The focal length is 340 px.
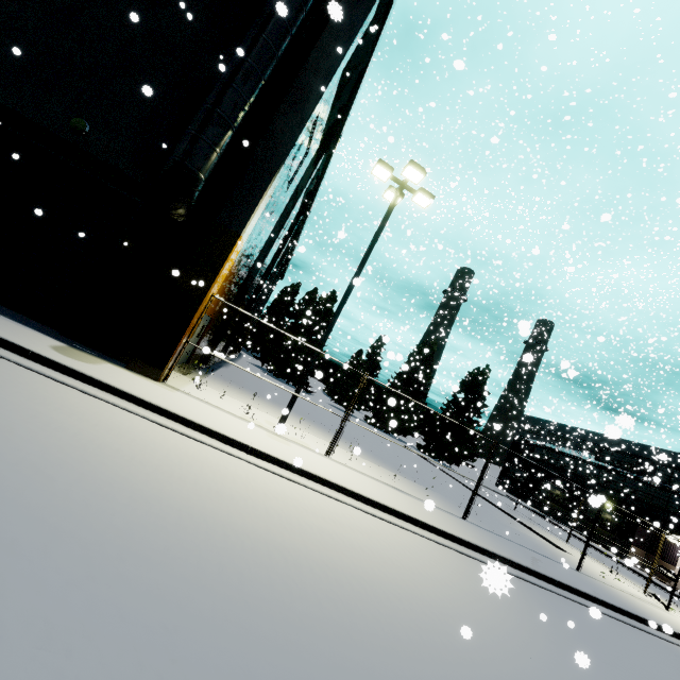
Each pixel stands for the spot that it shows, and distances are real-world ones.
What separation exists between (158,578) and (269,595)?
1225 mm

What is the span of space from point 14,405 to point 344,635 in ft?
18.5

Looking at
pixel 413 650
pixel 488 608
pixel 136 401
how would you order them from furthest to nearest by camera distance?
pixel 136 401 → pixel 488 608 → pixel 413 650

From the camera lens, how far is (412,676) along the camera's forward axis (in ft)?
12.1

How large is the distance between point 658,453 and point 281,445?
7783 centimetres

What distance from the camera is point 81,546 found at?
3.19m

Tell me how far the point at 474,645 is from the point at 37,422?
23.4ft

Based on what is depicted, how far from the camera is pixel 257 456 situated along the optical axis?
816cm

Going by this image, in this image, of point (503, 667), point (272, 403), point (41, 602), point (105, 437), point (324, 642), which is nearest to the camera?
point (41, 602)

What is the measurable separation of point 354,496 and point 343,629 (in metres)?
4.91

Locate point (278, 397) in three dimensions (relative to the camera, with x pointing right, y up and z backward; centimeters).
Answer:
(-406, -385, -2261)

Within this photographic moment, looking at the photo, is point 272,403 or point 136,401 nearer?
point 136,401

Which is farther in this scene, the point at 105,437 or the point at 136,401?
the point at 136,401

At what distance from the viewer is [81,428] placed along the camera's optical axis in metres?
5.45

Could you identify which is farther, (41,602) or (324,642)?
(324,642)

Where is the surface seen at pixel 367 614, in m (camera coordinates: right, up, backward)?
(0.35, -3.51, -4.35)

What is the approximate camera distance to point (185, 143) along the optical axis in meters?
8.62

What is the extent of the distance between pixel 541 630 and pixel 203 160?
12.9m

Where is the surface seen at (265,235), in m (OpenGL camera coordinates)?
(-4.14, 5.79, -18.81)

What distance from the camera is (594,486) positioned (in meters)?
37.2

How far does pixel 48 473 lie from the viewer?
3973 mm

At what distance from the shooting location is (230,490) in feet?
19.4

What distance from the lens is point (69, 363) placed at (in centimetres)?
733
